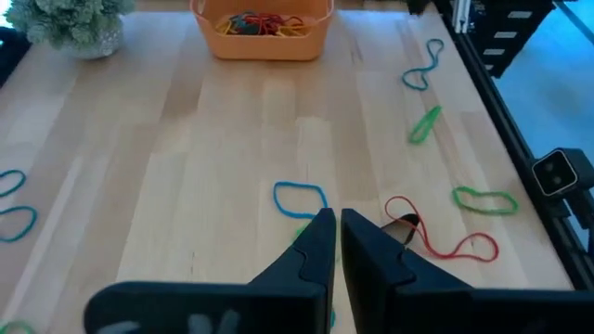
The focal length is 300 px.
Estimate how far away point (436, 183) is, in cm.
36.9
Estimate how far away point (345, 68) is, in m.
0.476
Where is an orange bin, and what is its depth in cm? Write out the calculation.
Pixel: (232, 46)
Opposite edges: (201, 30), (327, 30)
Span in the image = 327 - 201 = 126 px
True span ~ 18.1 cm
Distance from the camera = focal length * true span / span in the image = 300 * 18.1 / 126 = 43.1 cm
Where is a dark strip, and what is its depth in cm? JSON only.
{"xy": [576, 261], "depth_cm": 31.8}
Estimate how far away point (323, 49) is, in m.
0.500
